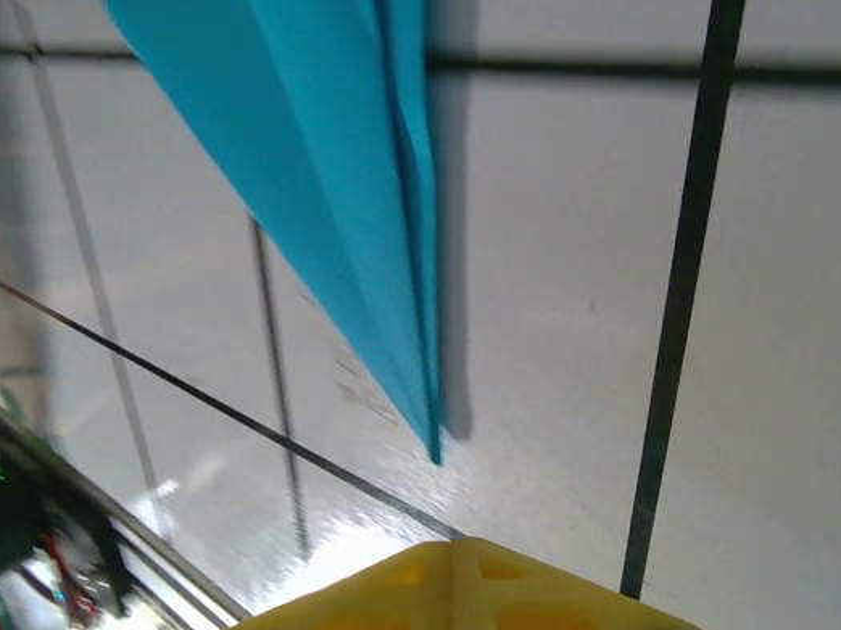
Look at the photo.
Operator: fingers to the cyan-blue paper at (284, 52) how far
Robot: 9.9cm
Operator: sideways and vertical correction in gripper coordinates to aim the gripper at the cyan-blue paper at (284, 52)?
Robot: 3.1cm to the left; 6.8cm up
